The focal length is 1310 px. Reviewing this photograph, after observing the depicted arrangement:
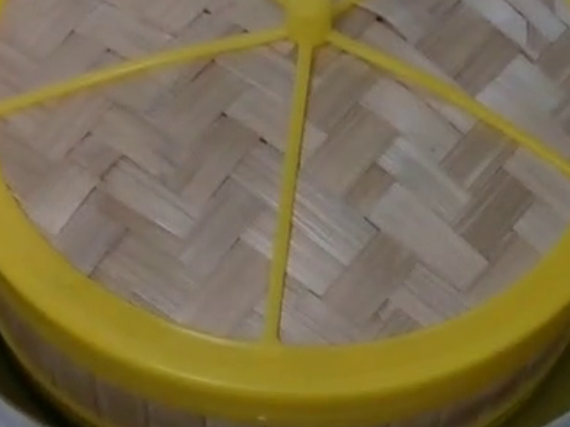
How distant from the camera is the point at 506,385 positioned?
365 millimetres

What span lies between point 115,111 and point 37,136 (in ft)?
0.075

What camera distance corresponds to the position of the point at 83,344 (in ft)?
1.157

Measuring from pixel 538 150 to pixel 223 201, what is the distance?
0.092 m

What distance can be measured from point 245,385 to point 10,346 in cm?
8.6

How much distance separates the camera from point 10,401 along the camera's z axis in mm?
372

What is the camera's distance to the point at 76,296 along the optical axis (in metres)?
0.355

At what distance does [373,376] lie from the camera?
13.45 inches

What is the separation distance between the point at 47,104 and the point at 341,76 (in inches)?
3.31

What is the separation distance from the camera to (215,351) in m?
0.345

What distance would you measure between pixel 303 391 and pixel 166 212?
0.063 m

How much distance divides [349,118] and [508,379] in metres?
0.086

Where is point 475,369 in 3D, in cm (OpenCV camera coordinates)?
(5.1, 4.2, 34.7)

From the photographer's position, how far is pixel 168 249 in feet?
1.174

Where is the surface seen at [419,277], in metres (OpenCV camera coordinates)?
(0.036, 0.017, 0.354)

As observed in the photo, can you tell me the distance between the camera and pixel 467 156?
371 mm

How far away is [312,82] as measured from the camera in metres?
0.379

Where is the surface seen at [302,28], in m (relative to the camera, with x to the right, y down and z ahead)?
(0.005, -0.055, 0.388)
